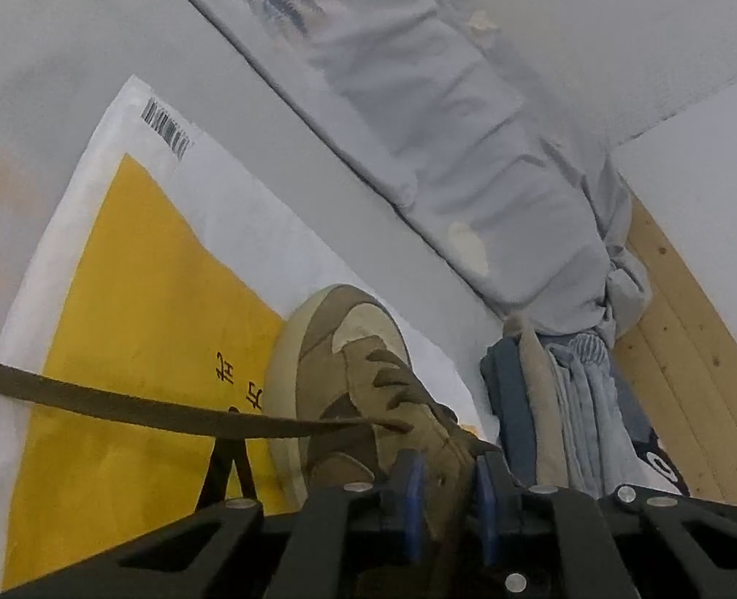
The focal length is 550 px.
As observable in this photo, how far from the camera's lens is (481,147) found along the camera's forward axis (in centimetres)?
90.3

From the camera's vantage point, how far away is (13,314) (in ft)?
0.46

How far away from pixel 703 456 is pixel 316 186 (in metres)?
1.02

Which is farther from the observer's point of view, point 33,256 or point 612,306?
point 612,306

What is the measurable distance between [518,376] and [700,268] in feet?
3.21

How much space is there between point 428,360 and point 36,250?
31.0cm

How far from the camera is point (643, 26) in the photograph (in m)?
1.30

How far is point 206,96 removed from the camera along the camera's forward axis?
1.199 ft

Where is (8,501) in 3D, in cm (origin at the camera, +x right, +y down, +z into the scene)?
(-9.2, 4.7, 10.7)

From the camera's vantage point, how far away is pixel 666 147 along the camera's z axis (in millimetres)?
1498

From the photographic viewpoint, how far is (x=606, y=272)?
1.08m

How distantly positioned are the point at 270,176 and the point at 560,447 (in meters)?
0.39

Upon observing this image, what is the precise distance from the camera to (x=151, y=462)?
17.0 cm

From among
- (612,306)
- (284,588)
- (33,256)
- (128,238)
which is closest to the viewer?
(284,588)

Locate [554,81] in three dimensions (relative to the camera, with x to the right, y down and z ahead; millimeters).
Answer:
(510, -633, 1410)

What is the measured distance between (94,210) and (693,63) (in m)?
1.81

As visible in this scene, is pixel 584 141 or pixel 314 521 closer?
pixel 314 521

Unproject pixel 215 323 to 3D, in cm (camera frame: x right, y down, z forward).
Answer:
(-7.1, 1.1, 24.5)

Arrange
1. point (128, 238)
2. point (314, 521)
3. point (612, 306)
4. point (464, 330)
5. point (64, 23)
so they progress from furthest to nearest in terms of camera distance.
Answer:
point (612, 306)
point (464, 330)
point (64, 23)
point (128, 238)
point (314, 521)

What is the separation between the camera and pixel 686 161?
143.0 cm

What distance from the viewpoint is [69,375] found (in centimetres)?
14.5

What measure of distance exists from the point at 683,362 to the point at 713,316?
0.475ft

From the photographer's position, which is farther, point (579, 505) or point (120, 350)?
point (120, 350)
